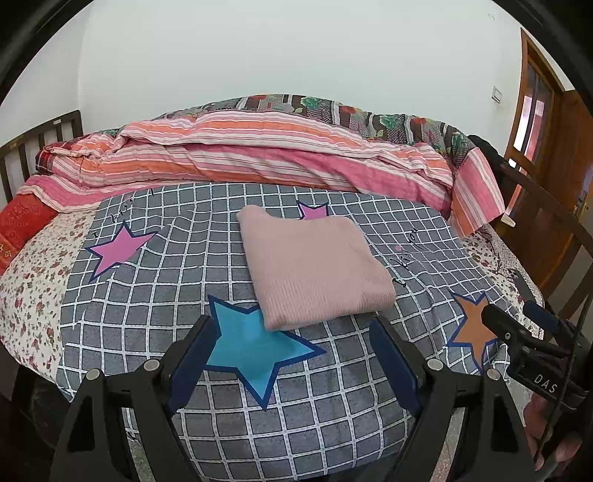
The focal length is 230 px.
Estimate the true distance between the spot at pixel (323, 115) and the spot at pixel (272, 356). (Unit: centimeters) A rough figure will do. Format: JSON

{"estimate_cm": 68}

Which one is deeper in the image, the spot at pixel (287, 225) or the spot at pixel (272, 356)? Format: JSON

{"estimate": "spot at pixel (287, 225)"}

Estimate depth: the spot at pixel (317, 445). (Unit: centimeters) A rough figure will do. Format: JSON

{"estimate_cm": 21}

